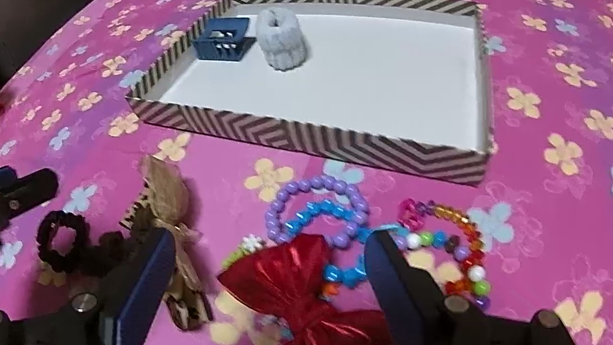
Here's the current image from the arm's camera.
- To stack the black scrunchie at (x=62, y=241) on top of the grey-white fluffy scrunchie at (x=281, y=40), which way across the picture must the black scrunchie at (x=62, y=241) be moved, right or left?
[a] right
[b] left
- [a] right
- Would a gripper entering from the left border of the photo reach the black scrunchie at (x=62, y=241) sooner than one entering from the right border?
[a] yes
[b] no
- [a] yes
